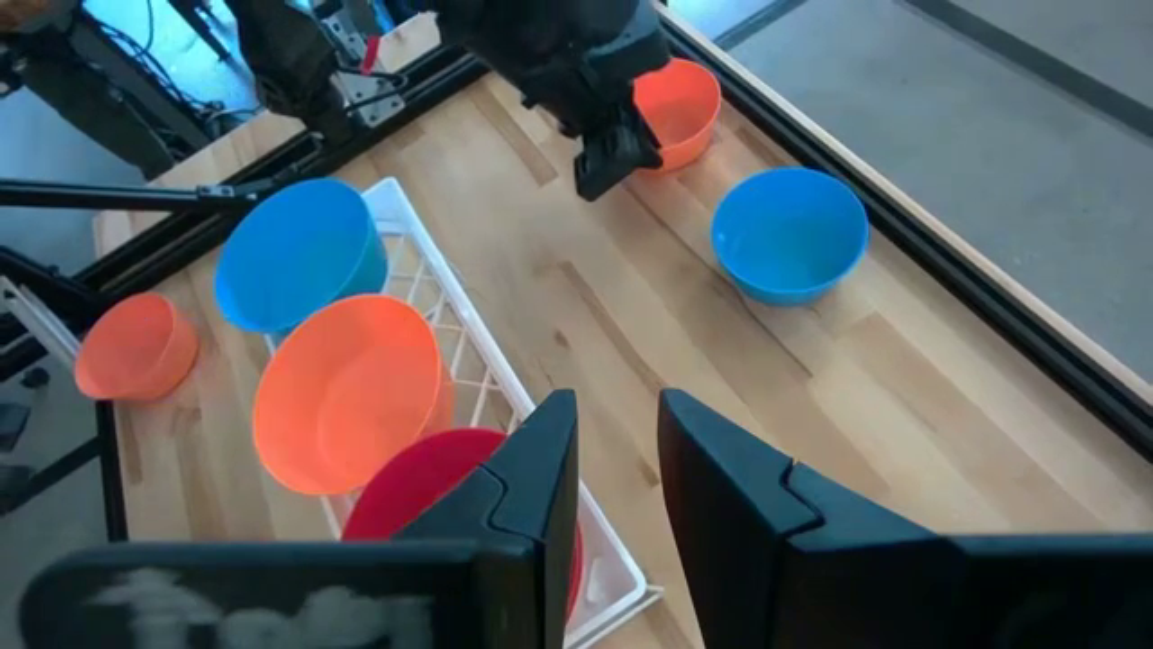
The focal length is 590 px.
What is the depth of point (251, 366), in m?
0.607
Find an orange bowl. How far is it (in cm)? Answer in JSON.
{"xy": [354, 393], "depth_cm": 37.0}
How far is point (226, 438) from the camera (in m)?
0.574
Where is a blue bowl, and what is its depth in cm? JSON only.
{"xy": [789, 222], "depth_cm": 50.5}
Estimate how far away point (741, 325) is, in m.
0.490
